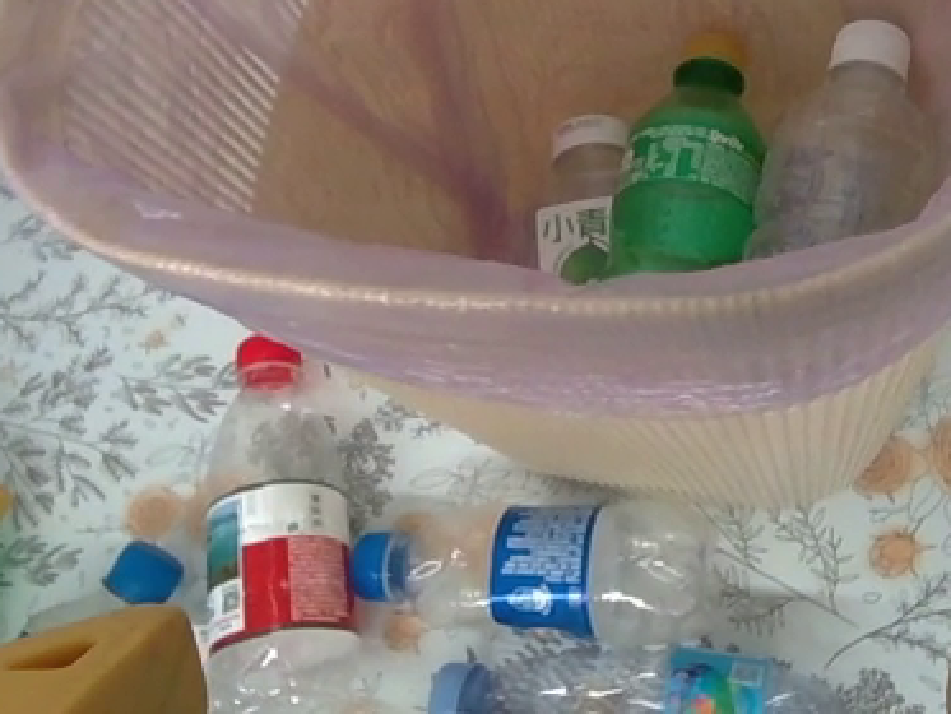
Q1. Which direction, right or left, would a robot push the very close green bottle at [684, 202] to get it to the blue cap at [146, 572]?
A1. left

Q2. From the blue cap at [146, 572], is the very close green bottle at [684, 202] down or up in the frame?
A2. up

